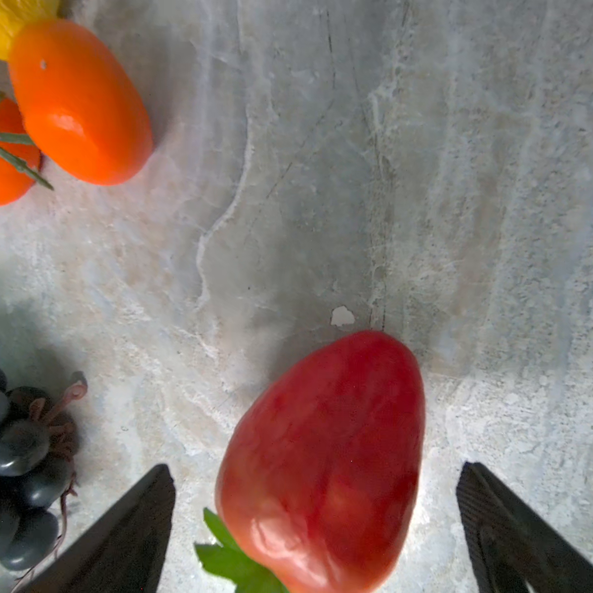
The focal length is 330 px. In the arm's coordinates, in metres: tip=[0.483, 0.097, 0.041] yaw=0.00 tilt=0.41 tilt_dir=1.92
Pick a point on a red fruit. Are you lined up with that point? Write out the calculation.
Red fruit: at (319, 470)
Where the gripper would land: (312, 483)
Offset right in the picture ≈ 0.003 m
Offset up in the picture ≈ 0.010 m
Picture right, in the arm's axes = (cos(yaw), sin(yaw)) = (cos(0.00), sin(0.00)) = (1.000, 0.000)
Picture up, in the arm's axes = (-sin(yaw), cos(yaw)) = (0.000, 1.000)
Move = offset right * picture right + offset up * picture up = 0.003 * (1.000, 0.000) + 0.010 * (0.000, 1.000) = (0.003, 0.010) m
Goal = tip + move = (0.483, 0.097) + (0.003, 0.010) = (0.486, 0.107) m
Length of the move = sqrt(0.003^2 + 0.010^2) = 0.010 m
Lined up (within 0.02 m)? 0.010 < 0.02, so yes
